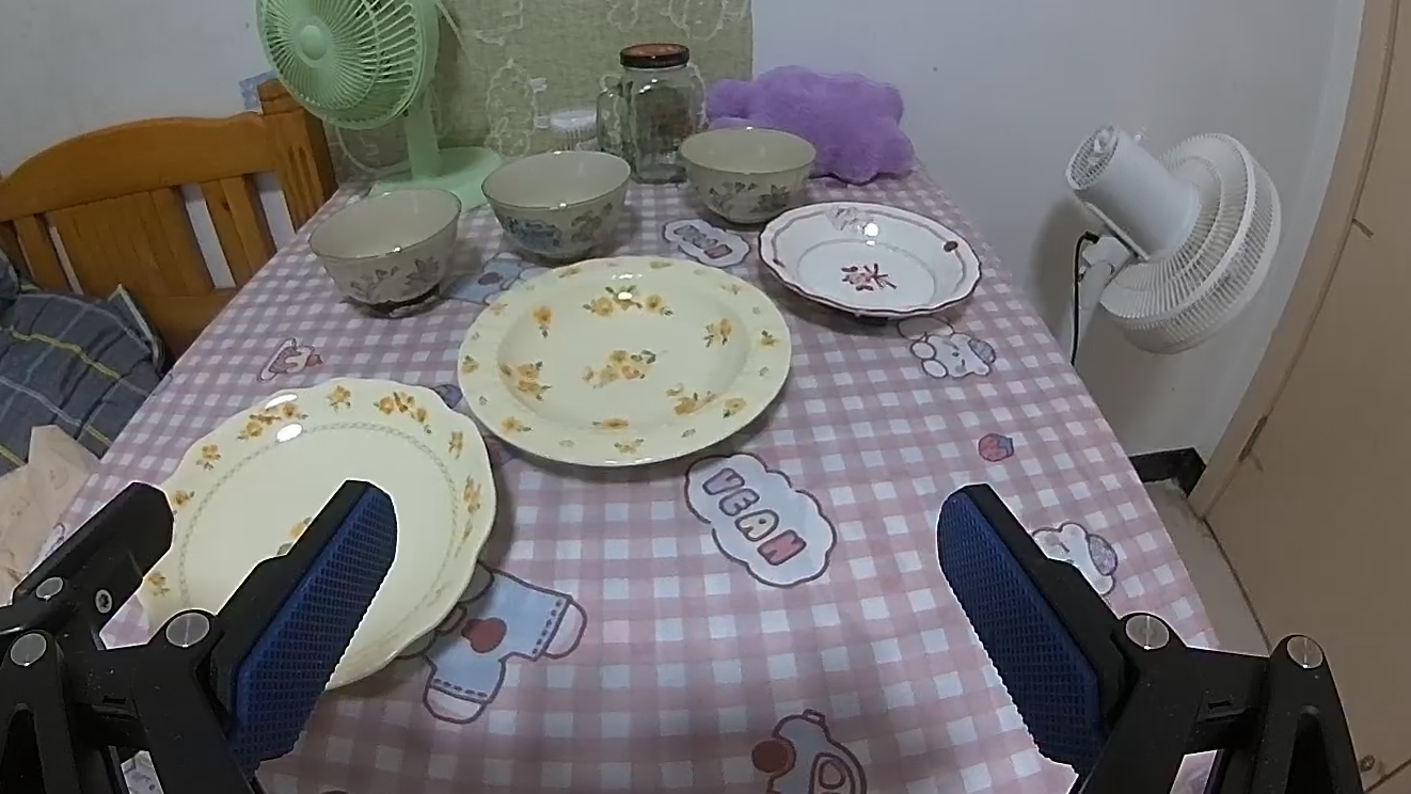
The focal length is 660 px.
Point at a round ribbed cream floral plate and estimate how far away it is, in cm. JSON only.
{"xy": [602, 362], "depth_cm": 43.1}
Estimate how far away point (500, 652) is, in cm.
26.1
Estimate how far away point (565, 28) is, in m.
0.708
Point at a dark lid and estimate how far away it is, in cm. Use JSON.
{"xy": [649, 53], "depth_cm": 62.6}
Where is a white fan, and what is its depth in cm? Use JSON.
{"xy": [1189, 218], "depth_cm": 56.8}
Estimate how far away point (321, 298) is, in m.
0.524
